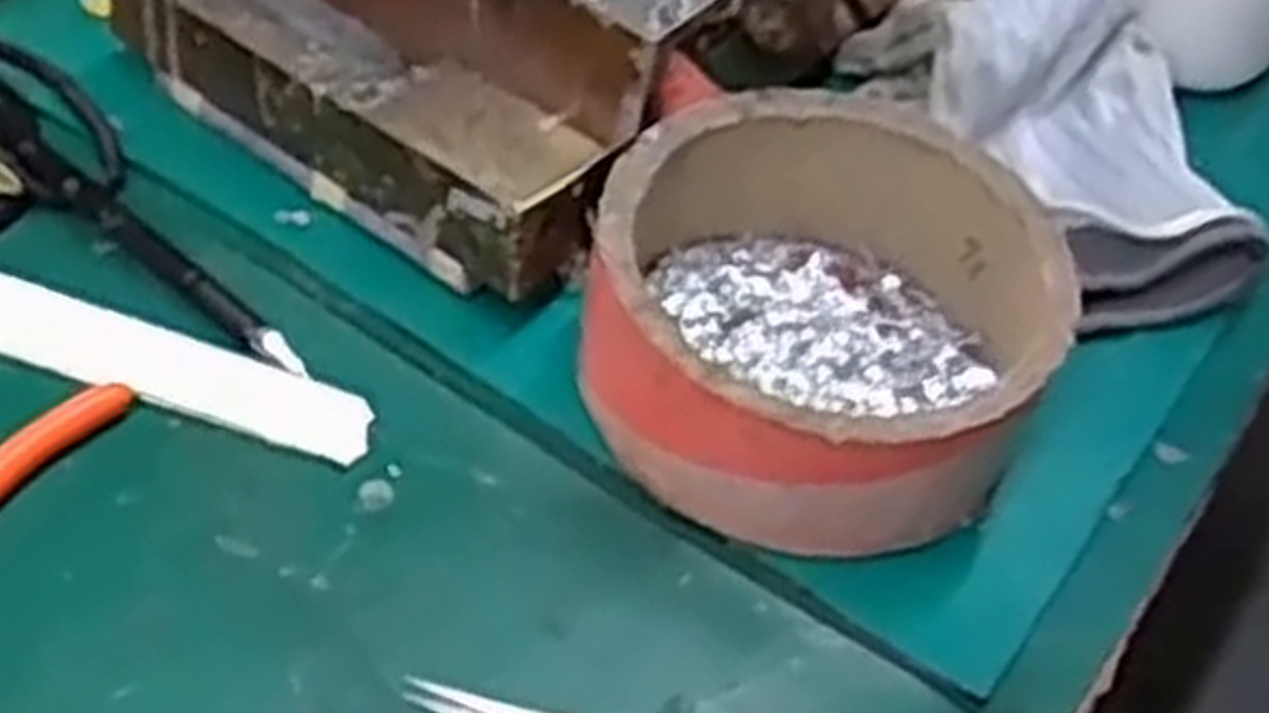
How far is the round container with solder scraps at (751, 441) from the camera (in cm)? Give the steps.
Endpoints: (581, 325), (1078, 325)
Physical size ≈ 13.3 cm
Apparent size = 1078 - 581 = 497 px
Focal length ≈ 1670 px
Distance from the camera = focal length · physical size / apparent size = 1670 · 13.3 / 497 = 44.7 cm
